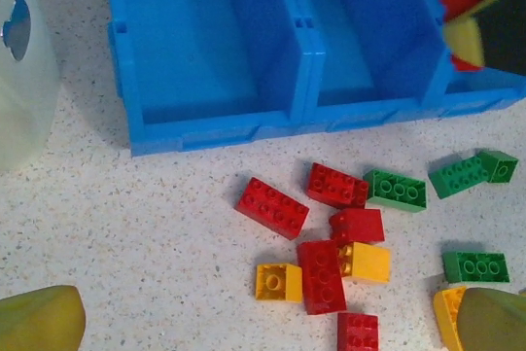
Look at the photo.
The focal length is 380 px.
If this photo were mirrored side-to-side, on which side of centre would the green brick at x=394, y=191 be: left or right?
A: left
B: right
A
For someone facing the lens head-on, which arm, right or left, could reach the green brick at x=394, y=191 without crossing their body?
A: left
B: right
A
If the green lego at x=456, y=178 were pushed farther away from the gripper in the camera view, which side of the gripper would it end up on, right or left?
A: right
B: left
A
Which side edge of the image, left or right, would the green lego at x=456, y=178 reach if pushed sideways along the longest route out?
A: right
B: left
B
